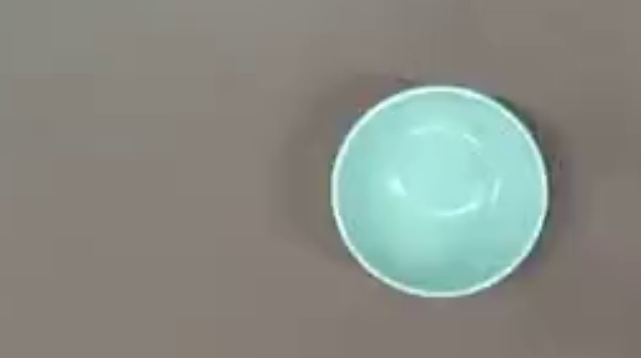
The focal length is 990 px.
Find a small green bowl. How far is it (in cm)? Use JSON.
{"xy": [441, 186], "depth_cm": 60.0}
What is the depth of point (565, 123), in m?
0.598
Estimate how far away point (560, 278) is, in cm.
61.8
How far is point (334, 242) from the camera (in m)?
0.614
